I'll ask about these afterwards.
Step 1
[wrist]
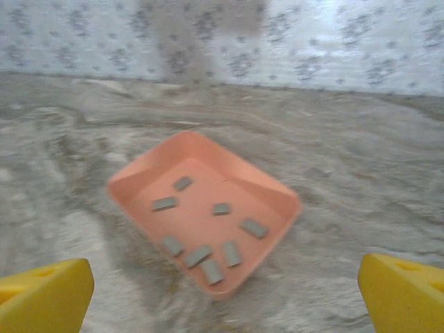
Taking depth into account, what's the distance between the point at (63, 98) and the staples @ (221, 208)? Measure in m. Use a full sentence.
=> The point at (63, 98) and the staples @ (221, 208) sit about 0.385 metres from each other.
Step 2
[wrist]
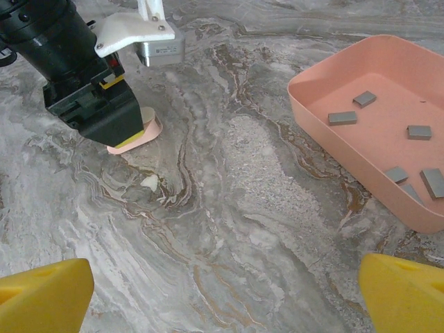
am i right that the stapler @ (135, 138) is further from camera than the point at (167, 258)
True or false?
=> True.
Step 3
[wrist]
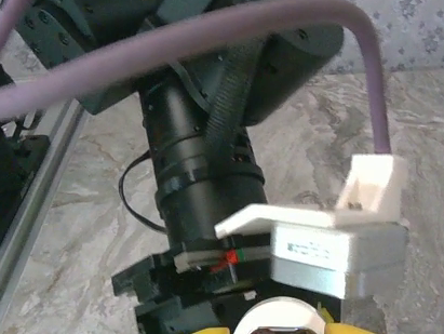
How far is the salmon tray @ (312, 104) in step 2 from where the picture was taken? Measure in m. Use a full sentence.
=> The salmon tray @ (312, 104) in step 2 appears at a camera distance of 0.299 metres.
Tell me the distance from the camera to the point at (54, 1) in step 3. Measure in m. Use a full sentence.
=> The depth at the point at (54, 1) in step 3 is 0.216 metres.
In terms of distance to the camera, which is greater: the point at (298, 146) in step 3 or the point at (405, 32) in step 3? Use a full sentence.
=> Looking at the point at (298, 146) in step 3 and the point at (405, 32) in step 3, the one further back is the point at (405, 32) in step 3.
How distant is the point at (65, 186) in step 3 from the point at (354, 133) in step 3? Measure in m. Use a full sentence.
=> The distance of the point at (354, 133) in step 3 from the point at (65, 186) in step 3 is about 0.359 metres.
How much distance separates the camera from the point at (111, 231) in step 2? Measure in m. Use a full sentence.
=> Measured from the camera, the point at (111, 231) in step 2 is 0.264 metres away.
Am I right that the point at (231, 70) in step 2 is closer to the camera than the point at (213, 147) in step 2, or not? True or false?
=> False.
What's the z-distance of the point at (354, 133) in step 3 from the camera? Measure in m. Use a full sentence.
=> Measured from the camera, the point at (354, 133) in step 3 is 0.547 metres away.
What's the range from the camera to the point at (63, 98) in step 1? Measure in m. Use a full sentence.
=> The point at (63, 98) in step 1 lies at roughly 0.494 metres from the camera.
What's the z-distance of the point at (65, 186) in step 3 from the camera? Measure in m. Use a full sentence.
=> Along the camera's viewing axis, the point at (65, 186) in step 3 is 0.493 metres out.
